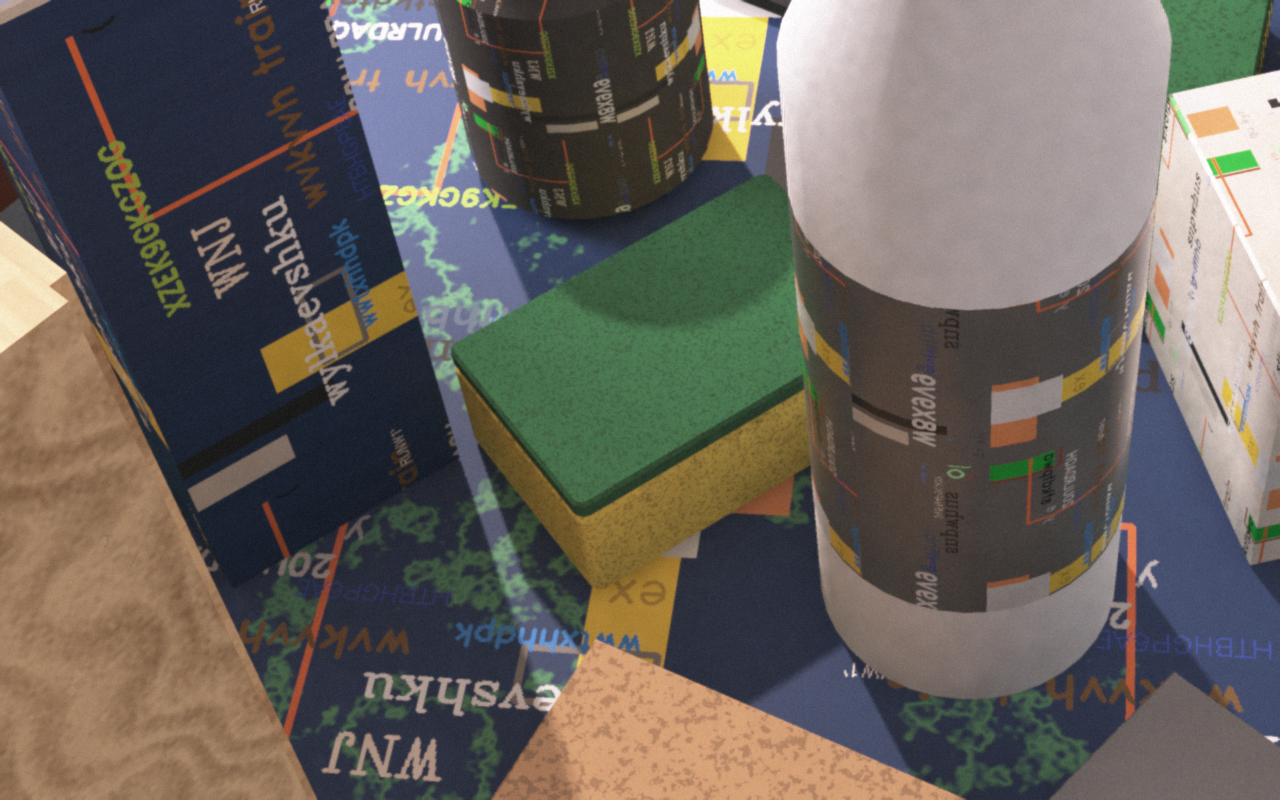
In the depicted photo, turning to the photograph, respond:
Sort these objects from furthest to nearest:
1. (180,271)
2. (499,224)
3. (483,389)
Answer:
(499,224), (483,389), (180,271)

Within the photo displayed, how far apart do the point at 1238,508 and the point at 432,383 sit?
21.3 centimetres

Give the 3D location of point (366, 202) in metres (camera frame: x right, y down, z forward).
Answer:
(-0.066, -0.048, 0.527)

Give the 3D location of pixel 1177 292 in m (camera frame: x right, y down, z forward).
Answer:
(0.141, -0.028, 0.572)

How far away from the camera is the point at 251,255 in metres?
0.517

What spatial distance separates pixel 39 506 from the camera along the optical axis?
33.6 centimetres

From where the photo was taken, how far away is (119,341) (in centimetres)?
51.1

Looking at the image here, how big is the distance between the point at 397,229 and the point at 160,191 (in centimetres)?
18.5

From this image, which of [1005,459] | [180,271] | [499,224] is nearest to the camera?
[1005,459]

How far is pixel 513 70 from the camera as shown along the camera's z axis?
61.2cm

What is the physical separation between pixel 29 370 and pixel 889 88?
16.5 centimetres

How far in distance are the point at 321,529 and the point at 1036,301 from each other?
0.793ft

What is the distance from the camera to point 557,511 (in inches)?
22.37

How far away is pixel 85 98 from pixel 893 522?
0.657 ft

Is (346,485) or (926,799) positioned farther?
(346,485)

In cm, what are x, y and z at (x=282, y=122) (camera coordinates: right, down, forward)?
(-8.1, -6.3, 49.6)

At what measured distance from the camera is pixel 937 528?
1.610 ft

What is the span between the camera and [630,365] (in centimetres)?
57.4

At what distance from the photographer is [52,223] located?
50.4 cm

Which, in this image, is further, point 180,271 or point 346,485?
point 346,485

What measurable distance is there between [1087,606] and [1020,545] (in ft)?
0.158

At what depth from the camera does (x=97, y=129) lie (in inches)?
18.41
